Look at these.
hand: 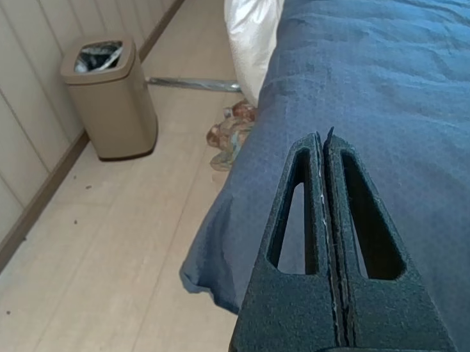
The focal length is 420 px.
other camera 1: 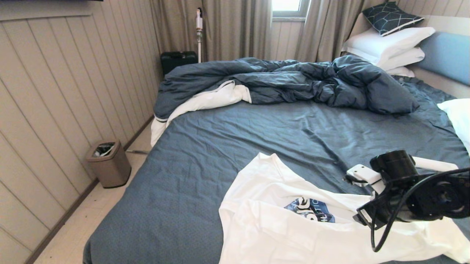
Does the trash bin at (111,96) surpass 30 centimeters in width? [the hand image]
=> no
